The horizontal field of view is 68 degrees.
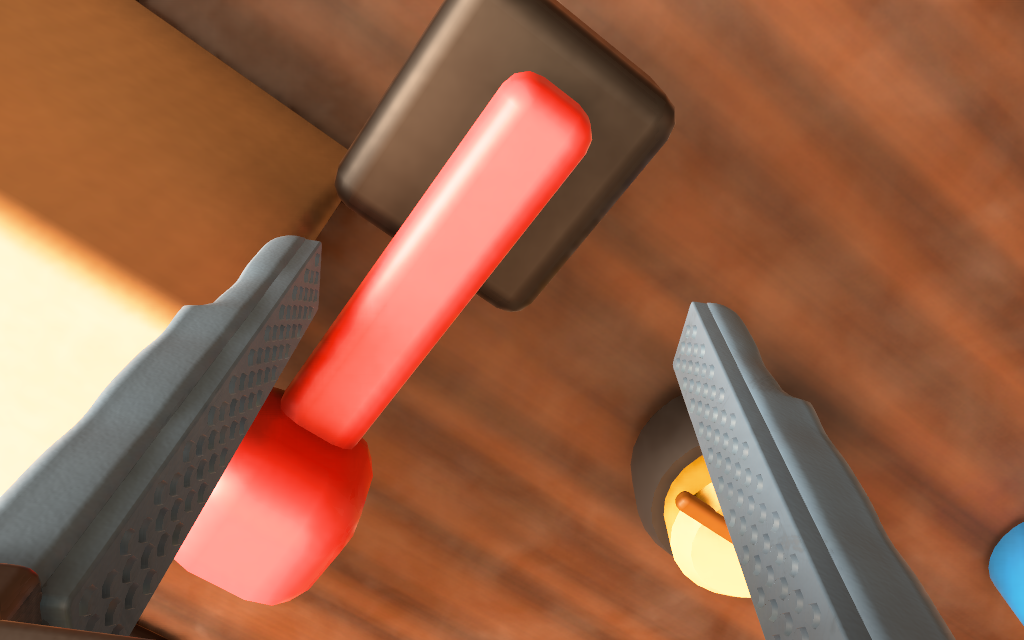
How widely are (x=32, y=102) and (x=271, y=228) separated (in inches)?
2.81

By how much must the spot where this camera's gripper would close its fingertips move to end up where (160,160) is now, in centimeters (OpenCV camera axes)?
(-10.4, -4.5, 6.0)

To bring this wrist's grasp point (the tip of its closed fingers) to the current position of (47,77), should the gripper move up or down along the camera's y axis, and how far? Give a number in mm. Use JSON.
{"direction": "up", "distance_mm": 68}

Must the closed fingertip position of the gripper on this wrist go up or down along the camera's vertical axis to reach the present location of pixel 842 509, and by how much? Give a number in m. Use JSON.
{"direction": "down", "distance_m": 0.030}

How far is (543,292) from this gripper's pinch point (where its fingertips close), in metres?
0.204

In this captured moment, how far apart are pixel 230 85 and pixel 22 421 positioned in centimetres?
16.5

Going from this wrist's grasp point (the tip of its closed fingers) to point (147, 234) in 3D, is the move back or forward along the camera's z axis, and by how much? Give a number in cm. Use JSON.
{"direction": "forward", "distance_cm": 2.8}

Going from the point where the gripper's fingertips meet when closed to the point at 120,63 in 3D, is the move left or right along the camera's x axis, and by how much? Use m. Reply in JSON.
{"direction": "left", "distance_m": 0.133}

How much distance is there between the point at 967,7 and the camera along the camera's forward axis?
0.309 m

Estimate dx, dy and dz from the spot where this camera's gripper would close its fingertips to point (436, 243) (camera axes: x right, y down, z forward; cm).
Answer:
(-1.9, -1.7, 3.7)

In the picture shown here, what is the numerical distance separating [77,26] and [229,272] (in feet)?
0.412

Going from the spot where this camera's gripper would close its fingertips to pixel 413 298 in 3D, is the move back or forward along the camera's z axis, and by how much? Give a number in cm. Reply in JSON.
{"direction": "forward", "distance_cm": 4.5}

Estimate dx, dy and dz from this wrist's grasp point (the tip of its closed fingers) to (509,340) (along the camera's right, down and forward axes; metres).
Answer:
(0.001, 0.014, 0.215)

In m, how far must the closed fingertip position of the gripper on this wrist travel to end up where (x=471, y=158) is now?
0.049

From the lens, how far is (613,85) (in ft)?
0.733

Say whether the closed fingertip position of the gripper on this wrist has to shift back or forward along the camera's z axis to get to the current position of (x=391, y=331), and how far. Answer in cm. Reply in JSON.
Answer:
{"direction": "forward", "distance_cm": 5.0}

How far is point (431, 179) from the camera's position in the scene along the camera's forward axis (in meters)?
0.237

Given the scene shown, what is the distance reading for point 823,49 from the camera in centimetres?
31.8

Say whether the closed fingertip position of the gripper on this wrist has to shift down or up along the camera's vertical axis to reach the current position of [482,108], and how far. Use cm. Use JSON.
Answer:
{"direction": "up", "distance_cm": 6.0}

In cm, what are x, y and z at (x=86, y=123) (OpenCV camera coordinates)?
(-12.3, -5.7, 21.8)
